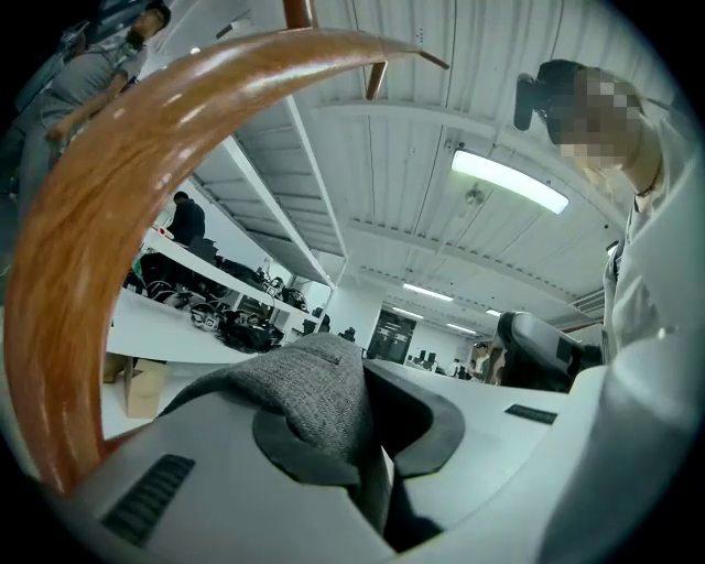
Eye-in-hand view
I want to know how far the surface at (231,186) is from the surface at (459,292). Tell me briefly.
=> About 488cm apart.
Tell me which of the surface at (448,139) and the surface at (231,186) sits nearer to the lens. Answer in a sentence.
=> Pretty sure it's the surface at (231,186).
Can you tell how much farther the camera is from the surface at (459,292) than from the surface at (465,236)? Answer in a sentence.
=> My estimate is 171cm.
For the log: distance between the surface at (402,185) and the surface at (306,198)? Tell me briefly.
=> Estimated: 137cm.
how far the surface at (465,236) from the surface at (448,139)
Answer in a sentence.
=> It's about 152cm.
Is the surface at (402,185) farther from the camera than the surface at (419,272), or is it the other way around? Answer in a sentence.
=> The surface at (419,272), it's more distant.
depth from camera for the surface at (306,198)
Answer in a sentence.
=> The surface at (306,198) sits about 125cm away.
